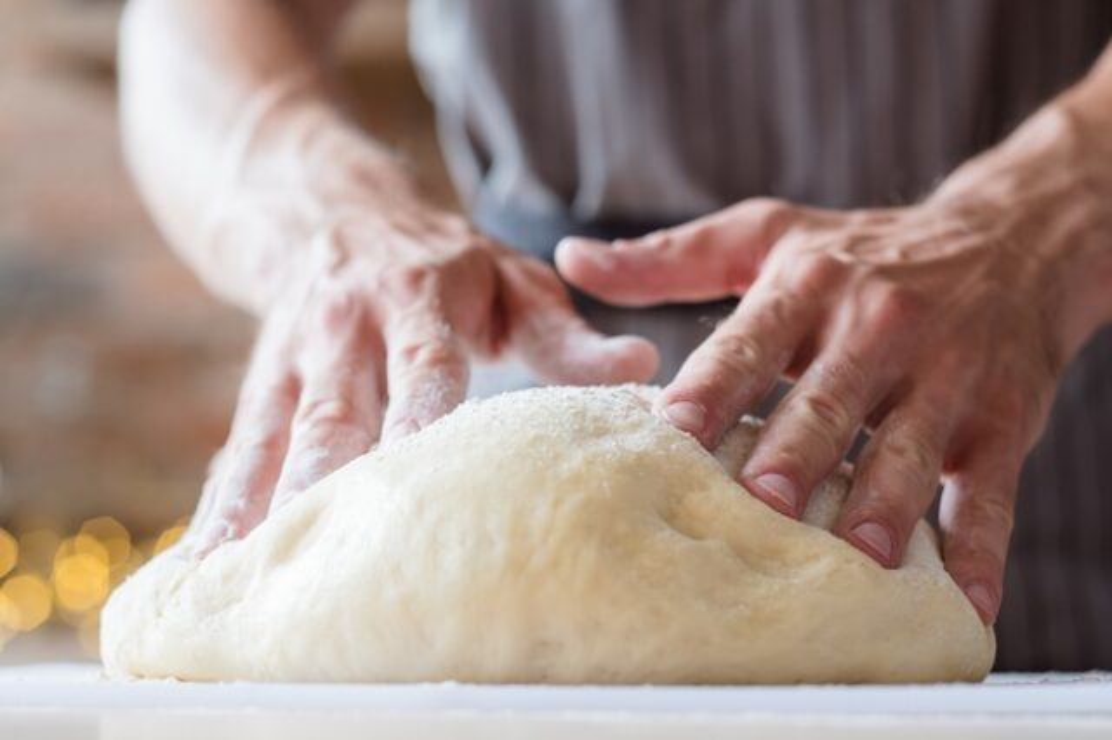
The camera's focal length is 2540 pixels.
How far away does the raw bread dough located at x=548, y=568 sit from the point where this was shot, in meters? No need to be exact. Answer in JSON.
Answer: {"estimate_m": 0.77}
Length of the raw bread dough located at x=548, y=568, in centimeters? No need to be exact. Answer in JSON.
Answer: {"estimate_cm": 26}
